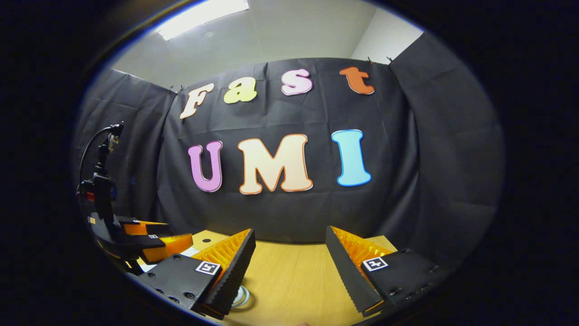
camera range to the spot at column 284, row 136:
29.6 in
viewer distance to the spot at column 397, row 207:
25.2 in
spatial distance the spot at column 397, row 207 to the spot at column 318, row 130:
27.0 in
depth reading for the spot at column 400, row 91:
24.0 in
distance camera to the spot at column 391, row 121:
25.2 in
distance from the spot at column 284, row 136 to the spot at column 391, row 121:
24.7 in
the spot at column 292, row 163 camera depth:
28.7 in
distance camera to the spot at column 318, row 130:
28.8 in
